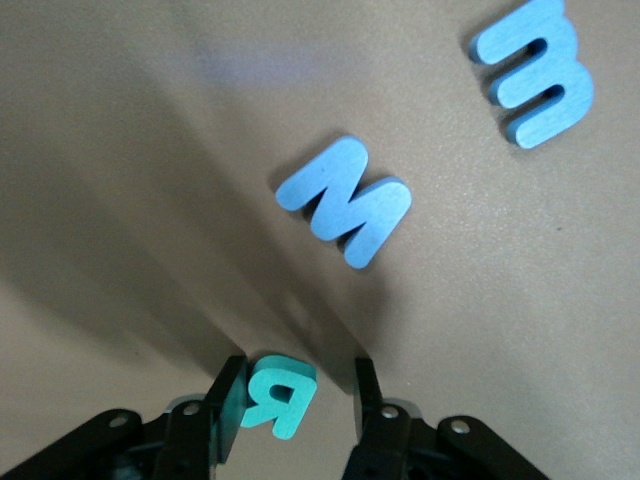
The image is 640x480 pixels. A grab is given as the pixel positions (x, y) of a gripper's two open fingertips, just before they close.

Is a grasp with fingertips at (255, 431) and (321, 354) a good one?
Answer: Yes

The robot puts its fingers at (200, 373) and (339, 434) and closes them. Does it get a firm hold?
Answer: Yes

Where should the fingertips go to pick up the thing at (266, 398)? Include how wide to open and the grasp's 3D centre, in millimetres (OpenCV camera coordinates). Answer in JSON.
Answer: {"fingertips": [[221, 372], [331, 410]], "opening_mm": 47, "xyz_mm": [-18, 59, 155]}

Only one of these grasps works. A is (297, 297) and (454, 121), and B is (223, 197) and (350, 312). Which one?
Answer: A

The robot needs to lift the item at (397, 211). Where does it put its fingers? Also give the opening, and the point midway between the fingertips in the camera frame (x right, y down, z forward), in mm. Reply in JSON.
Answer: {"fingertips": [[276, 133], [412, 255]], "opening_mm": 60, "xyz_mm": [8, -15, 126]}

